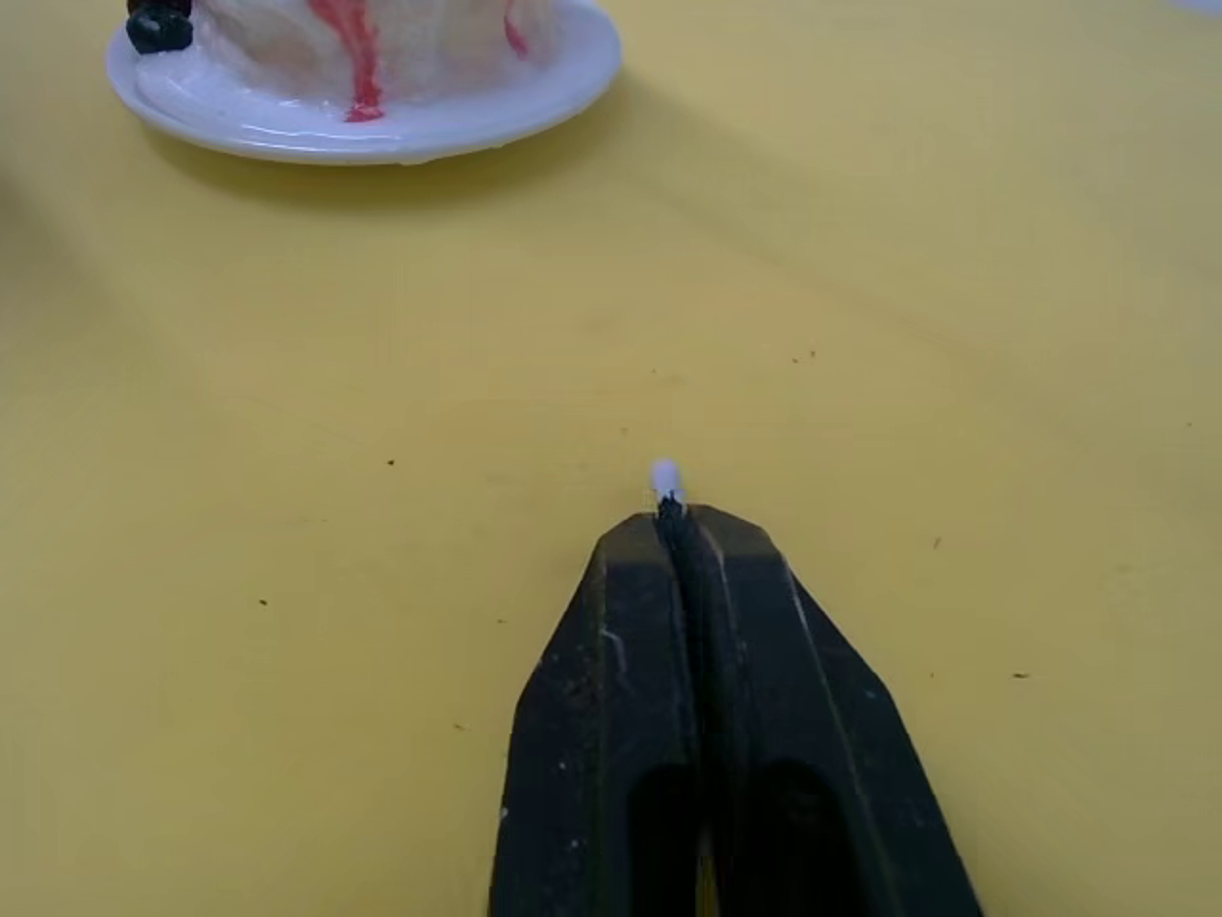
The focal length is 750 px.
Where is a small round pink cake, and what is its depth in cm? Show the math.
Pixel: (358, 56)
Opposite edges: (220, 61), (545, 61)
Apparent span = 545 - 220 = 325 px
True span ≈ 7.2 cm
Distance from the camera = focal length × true span / apparent span = 750 × 7.2 / 325 = 16.6 cm
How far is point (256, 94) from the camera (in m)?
0.163
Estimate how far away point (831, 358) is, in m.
0.136
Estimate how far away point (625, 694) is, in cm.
6.4
